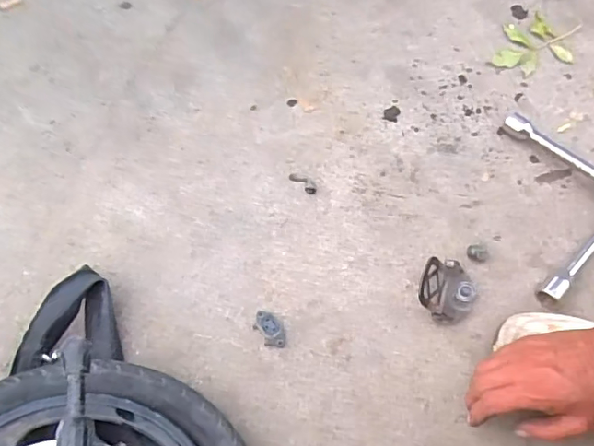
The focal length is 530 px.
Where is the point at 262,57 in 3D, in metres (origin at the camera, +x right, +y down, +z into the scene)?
(-0.049, -0.240, 0.763)

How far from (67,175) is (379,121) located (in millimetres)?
422

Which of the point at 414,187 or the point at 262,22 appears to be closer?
the point at 414,187

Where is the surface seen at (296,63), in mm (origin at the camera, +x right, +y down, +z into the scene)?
(-1, -230, 756)

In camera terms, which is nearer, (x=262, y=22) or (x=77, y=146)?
(x=77, y=146)

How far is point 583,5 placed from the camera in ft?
2.66

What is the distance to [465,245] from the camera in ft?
2.09

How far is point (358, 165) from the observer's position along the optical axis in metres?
0.69

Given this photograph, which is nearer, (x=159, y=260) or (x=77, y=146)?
(x=159, y=260)

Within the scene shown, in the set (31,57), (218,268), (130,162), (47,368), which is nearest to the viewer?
(47,368)

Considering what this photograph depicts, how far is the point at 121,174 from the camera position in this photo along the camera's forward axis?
68.8 centimetres

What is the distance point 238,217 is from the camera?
658mm

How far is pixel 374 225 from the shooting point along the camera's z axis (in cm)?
65.1

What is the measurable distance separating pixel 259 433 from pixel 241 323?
0.12m

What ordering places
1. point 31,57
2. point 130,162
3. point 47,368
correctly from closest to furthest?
point 47,368 → point 130,162 → point 31,57

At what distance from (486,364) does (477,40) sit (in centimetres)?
49.4

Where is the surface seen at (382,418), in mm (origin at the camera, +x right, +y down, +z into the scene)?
(90, 206, 554)

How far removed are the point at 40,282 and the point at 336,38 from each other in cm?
52.4

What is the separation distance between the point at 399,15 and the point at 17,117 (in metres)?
0.57

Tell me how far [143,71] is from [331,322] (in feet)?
1.46

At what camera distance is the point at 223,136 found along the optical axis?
70.6cm

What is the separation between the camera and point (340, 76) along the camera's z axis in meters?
0.75

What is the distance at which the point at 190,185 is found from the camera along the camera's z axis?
0.68 m
